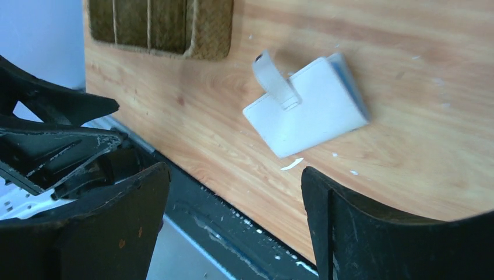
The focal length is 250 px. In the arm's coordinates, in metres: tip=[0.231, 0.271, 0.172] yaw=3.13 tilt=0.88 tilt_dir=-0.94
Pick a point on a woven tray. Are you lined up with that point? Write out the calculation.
Woven tray: pixel (173, 28)
Where the gripper would land if it went straight down: (316, 133)
Gap right in the picture ~ -0.206 m
Gap up in the picture ~ 0.127 m
Picture right, in the arm's axes = (cos(yaw), sin(yaw)) = (cos(3.13), sin(3.13)) = (-1.000, 0.012)
Picture up, in the arm's axes = (-sin(yaw), cos(yaw)) = (-0.012, -1.000)
Move = gap right * picture right + gap up * picture up = -0.206 * (-1.000, 0.012) + 0.127 * (-0.012, -1.000) = (0.204, -0.129) m
Goal = tip + move = (0.231, 0.271) + (0.204, -0.129) = (0.435, 0.142) m
Distance to move = sqrt(0.204**2 + (-0.129)**2) = 0.241 m
Lined up (within 0.02 m)? 0.241 >= 0.02, so no
